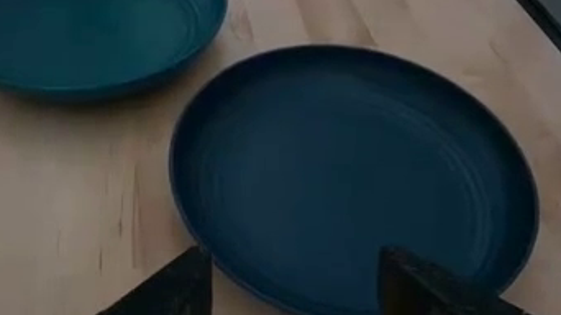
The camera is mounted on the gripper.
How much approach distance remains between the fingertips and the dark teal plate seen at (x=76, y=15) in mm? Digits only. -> 317
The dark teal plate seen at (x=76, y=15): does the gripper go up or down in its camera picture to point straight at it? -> up
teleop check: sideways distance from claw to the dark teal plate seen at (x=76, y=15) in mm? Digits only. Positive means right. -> -146
